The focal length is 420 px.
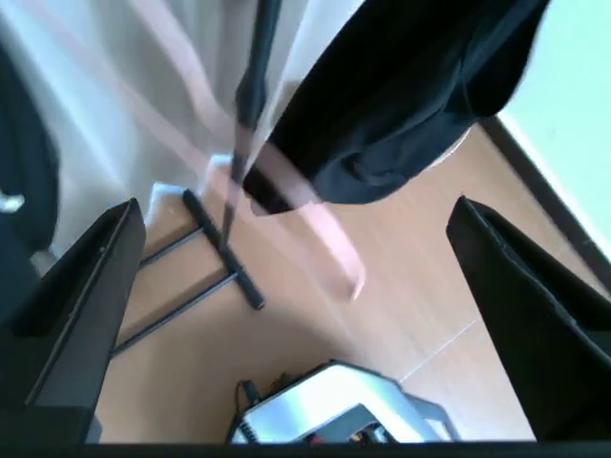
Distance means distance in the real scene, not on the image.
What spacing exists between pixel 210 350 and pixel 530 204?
1.174m

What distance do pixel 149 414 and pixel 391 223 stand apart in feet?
2.952

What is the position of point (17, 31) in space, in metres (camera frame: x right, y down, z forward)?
(-0.311, -0.214, 0.421)

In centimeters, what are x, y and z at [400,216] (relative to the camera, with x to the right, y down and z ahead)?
(30.2, -4.0, 138.0)

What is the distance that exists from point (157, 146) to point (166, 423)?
70.5 cm

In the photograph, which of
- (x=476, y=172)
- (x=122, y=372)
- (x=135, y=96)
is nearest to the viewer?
(x=135, y=96)

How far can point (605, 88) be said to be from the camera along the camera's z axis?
1131 millimetres

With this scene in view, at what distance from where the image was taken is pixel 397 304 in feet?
4.239

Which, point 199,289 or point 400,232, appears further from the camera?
point 400,232

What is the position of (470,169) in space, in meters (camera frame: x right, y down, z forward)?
(0.567, -0.206, 1.498)

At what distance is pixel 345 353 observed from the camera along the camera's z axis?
121.4cm

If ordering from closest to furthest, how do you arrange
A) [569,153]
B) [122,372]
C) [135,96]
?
[135,96], [122,372], [569,153]

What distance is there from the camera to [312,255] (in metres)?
1.281

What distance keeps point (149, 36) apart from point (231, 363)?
0.857m

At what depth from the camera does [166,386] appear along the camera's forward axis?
3.522 ft

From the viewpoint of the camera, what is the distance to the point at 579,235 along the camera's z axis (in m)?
1.416

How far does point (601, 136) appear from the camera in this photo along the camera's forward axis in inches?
47.41

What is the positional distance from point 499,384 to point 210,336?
2.867ft

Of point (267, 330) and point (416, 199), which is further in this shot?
point (416, 199)

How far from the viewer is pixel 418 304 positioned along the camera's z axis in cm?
130.8

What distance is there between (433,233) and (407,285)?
202 mm

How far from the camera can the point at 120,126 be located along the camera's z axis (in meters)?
0.779

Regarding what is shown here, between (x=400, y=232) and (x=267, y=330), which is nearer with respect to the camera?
(x=267, y=330)
